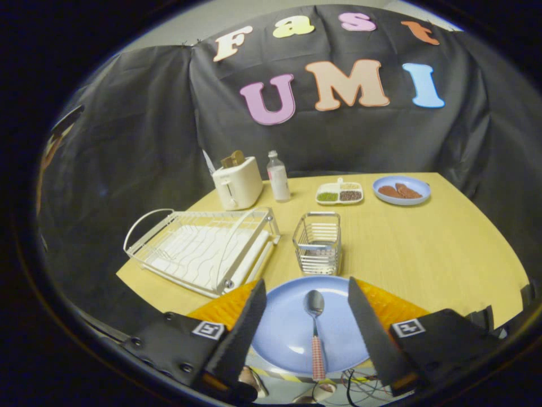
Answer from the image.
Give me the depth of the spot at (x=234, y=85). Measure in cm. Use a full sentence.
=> The spot at (x=234, y=85) sits 82.2 cm from the camera.
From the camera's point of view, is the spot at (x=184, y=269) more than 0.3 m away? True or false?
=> True.
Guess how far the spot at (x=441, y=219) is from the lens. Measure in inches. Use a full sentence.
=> The estimated depth of the spot at (x=441, y=219) from the camera is 13.2 in.
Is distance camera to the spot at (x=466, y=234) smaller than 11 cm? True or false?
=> False.
